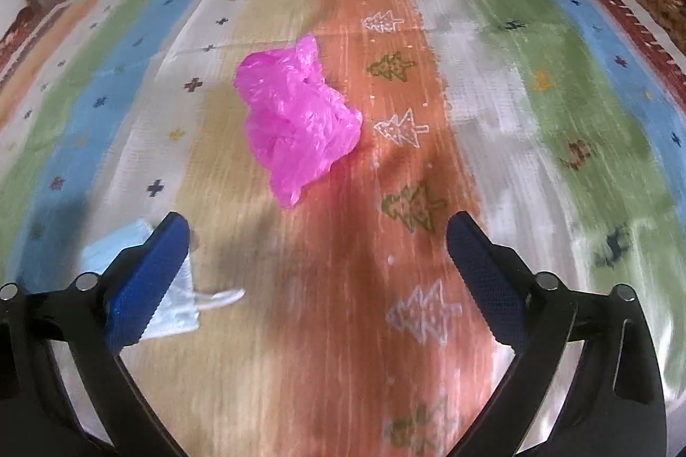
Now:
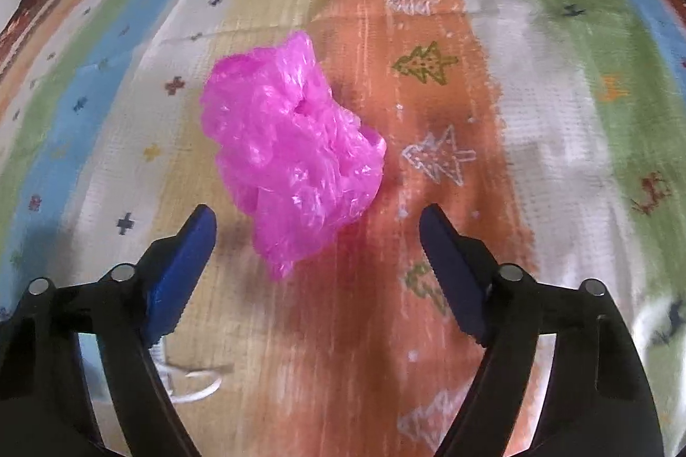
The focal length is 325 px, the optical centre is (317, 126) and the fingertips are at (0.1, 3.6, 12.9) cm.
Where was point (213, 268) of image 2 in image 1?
[233, 211]
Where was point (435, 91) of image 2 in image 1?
[398, 85]
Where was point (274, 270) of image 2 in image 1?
[283, 207]
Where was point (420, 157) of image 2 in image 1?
[387, 129]
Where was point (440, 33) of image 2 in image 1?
[403, 45]
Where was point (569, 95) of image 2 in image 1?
[503, 86]
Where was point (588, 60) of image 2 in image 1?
[522, 61]
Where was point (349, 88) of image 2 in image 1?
[335, 84]
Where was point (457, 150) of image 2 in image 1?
[415, 125]
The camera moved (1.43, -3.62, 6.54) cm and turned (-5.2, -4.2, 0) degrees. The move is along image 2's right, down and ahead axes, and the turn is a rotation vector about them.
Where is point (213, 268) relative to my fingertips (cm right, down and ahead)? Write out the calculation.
Match in image 1: (233, 211)
Lens distortion: too large to triangulate
Estimated depth ≈ 15.3 cm
Right of the camera ≈ -5.5 cm
Down from the camera ≈ 7.5 cm
From the fingertips = (right, down, depth) - fingertips = (-5.5, 7.5, 15.3) - (0.1, 3.6, 12.9) = (-5.6, 3.9, 2.4) cm
Between the fingers? no
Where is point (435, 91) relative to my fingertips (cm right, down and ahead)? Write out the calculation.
Match in image 1: (398, 85)
Lens distortion: small
Without the rotation = (398, 85) rotated by (5.2, 4.2, 0) degrees = (425, 53)
Disparity in y = 53 - 91 = -38 px
Pixels from centre = 53 - 126 = -73 px
Depth = (focal length * move down - pixels from centre * move ahead) / disparity = (325 * (-3.62) - (-73) * 6.54) / (-38) = (-1176.5 - (-477.42)) / (-38) = -699.08 / (-38) = 18.4 cm
Right of the camera ≈ 7.1 cm
Down from the camera ≈ -2.1 cm
From the fingertips = (right, down, depth) - fingertips = (7.1, -2.1, 18.4) - (0.1, 3.6, 12.9) = (7.0, -5.7, 5.5) cm
Between the fingers? no
